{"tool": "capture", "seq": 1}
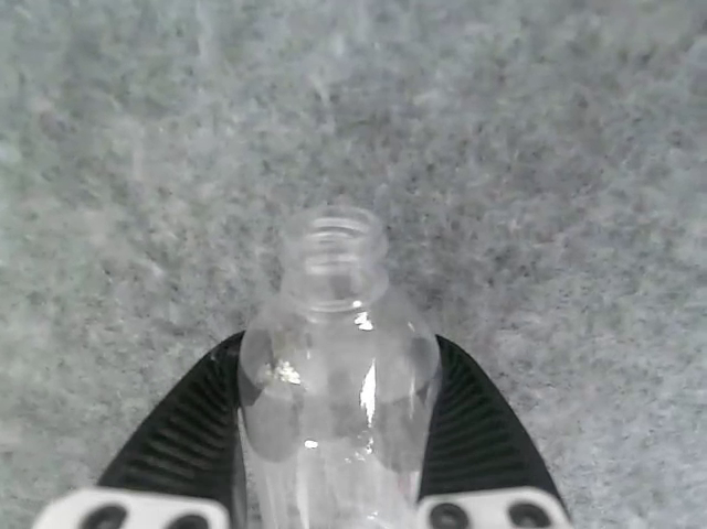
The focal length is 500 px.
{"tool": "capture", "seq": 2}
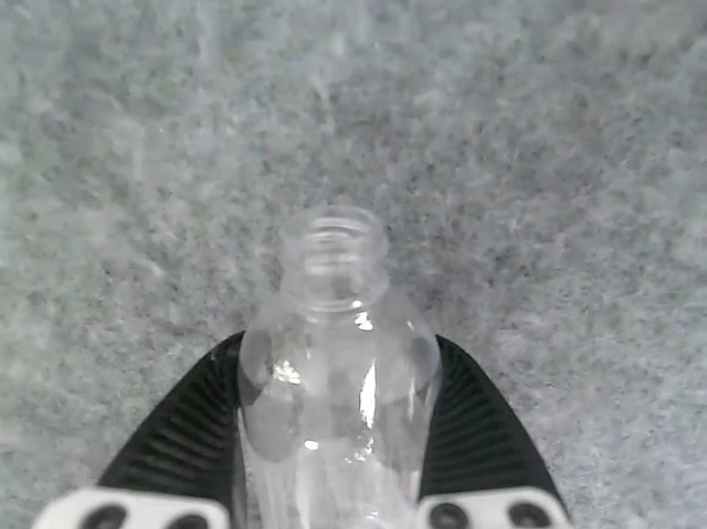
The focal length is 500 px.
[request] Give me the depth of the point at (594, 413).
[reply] roughly 14.2 cm
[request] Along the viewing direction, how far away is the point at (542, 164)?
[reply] roughly 11.4 cm
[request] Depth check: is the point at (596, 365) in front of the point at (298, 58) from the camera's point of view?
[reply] no
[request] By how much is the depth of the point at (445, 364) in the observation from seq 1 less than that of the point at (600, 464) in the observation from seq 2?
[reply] 3.5 cm
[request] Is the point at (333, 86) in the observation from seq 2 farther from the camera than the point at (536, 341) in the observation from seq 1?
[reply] no
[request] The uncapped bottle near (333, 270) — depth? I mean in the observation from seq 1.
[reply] roughly 11.5 cm
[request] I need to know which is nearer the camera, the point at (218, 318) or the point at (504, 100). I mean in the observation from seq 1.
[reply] the point at (504, 100)
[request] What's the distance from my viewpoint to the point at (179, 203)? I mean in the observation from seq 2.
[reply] roughly 11.9 cm
